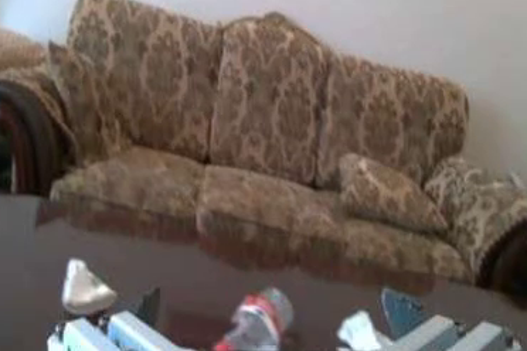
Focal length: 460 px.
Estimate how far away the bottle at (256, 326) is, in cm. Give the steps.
Physical size ≈ 9.4 cm
Edges: (234, 313), (279, 340)
Size in the image = √((279 − 234)² + (340 − 313)²) = 52 px
Depth = focal length × physical size / size in the image = 460 × 9.4 / 52 = 83.2 cm
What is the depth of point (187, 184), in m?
1.886
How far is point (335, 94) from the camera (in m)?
2.340
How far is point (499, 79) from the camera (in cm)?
264.8
